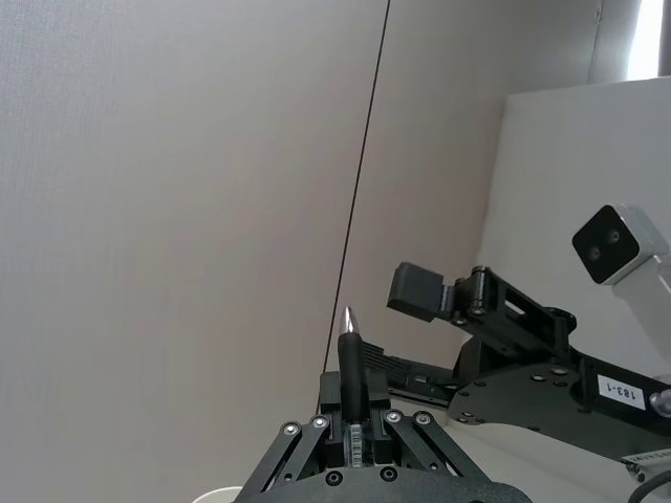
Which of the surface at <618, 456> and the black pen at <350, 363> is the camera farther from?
The surface at <618, 456>.
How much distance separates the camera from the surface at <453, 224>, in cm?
76.6 centimetres.
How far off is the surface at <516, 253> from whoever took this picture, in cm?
78.5 centimetres.
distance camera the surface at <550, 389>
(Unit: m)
0.178 metres.
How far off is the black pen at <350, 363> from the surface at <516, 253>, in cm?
71.4 centimetres.
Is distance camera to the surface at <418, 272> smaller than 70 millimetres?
No.
